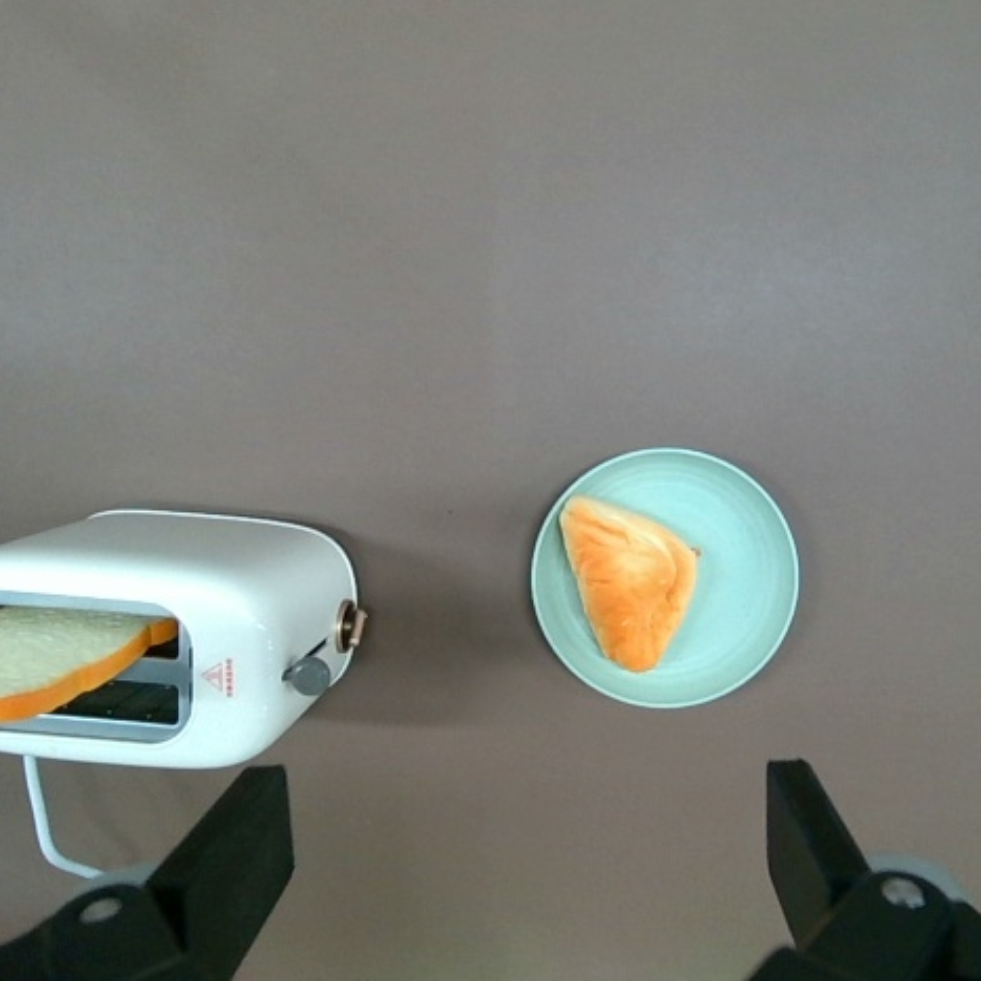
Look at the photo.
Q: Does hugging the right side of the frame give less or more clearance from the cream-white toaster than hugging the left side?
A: more
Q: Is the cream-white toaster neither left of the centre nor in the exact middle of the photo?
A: no
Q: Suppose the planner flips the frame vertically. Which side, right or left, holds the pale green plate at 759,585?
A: right
